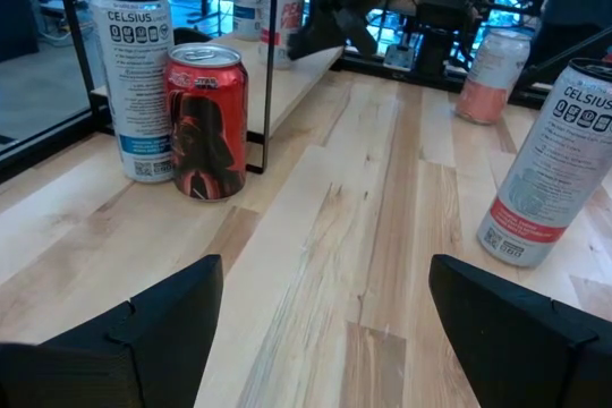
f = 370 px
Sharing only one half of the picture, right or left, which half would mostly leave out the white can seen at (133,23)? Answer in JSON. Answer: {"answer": "right"}
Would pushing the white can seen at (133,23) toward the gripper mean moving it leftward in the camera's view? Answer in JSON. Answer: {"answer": "no"}
